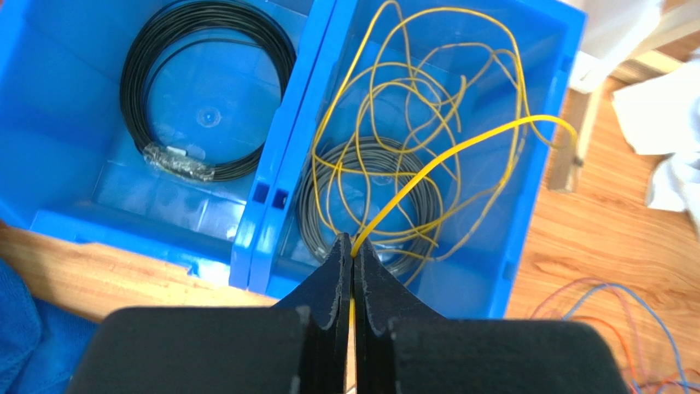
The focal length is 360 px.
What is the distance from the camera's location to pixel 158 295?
0.931ft

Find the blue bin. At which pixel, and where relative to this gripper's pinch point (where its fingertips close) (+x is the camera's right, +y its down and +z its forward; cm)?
(286, 166), offset (-3.6, -3.8, 4.4)

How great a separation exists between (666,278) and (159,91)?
514mm

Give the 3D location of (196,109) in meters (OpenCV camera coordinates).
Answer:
(-0.130, -0.075, 0.289)

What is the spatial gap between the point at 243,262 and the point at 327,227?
0.113 metres

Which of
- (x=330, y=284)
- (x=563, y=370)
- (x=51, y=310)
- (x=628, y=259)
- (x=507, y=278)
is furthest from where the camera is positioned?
(x=628, y=259)

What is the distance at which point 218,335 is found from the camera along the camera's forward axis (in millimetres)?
31

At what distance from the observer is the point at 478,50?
27.2 centimetres

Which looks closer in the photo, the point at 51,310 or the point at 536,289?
the point at 51,310

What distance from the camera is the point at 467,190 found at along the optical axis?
277 mm

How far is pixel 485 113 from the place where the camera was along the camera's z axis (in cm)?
29.0

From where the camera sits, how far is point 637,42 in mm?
284

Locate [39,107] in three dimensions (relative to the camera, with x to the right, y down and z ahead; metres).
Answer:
(-0.188, -0.055, 0.210)

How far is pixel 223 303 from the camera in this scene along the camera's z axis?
292mm

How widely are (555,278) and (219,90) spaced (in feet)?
1.158

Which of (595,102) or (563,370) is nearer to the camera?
(563,370)

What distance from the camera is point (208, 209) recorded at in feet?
0.950

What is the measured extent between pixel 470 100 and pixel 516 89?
0.212 ft
